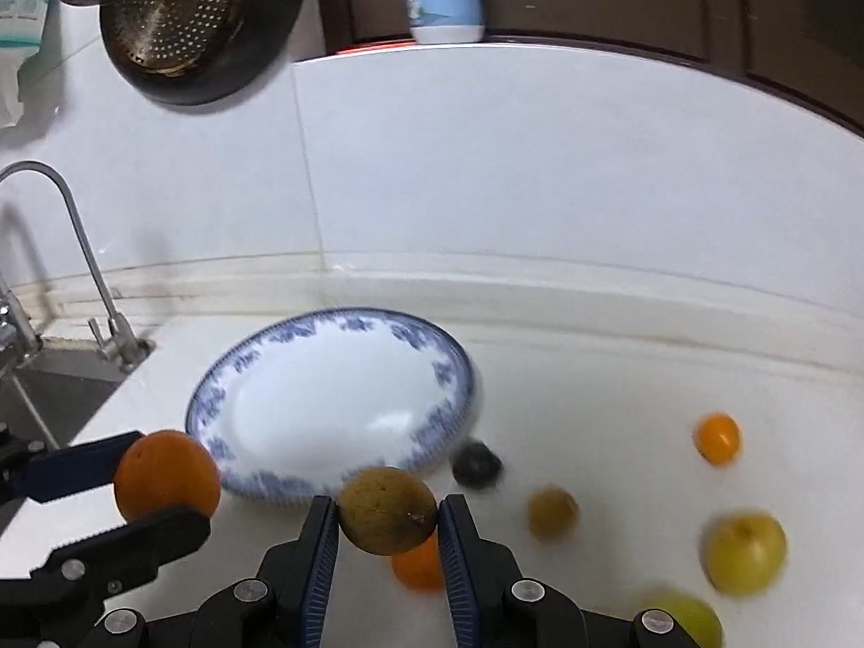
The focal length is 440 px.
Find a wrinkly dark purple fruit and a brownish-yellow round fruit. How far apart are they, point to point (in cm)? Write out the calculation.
Wrinkly dark purple fruit: at (478, 466), depth ≈ 24.8 cm
Brownish-yellow round fruit: at (386, 505), depth ≈ 11.7 cm
Gap across the image ≈ 5.4 cm
Depth gap = 24.8 - 11.7 = 13.1 cm
Distance = √(gap across the image² + depth gap²) = √(5.4² + 13.1²) = 14.2 cm
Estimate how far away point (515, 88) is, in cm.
27.0
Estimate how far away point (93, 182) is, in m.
0.41
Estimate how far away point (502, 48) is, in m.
0.25
